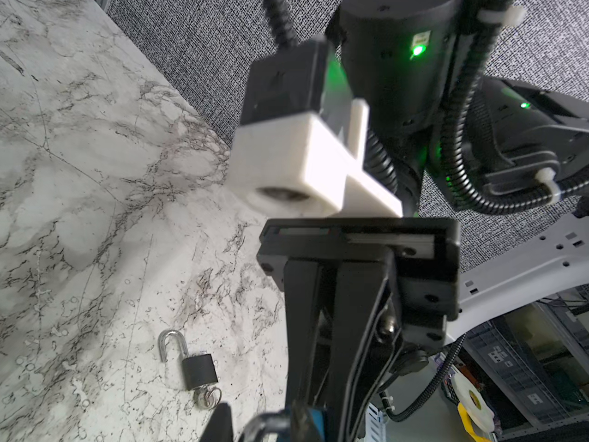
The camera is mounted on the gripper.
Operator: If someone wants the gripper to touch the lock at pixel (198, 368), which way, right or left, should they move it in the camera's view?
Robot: left
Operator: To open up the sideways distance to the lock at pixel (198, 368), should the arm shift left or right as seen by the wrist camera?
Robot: right
